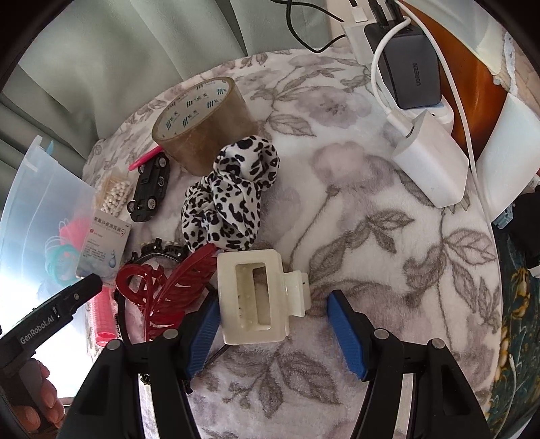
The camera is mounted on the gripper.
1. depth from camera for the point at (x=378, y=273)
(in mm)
109 mm
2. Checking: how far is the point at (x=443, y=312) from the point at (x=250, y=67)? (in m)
0.346 m
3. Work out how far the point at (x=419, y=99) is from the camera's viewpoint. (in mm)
96 mm
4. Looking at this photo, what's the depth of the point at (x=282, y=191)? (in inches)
5.6 in
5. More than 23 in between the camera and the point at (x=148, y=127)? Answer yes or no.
No
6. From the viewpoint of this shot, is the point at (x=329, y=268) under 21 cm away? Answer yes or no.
Yes
